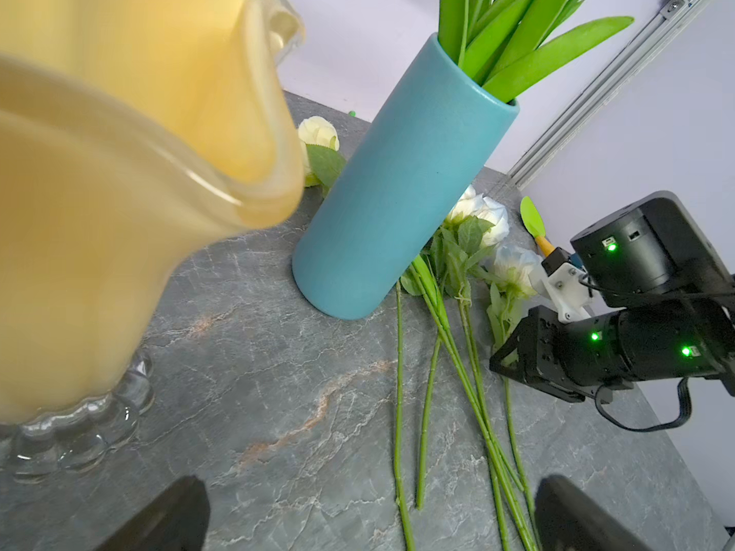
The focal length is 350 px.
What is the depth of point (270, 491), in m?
0.24
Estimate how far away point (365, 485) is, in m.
0.27
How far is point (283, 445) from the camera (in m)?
0.26
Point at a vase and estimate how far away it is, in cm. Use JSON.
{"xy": [441, 124], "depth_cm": 20.7}
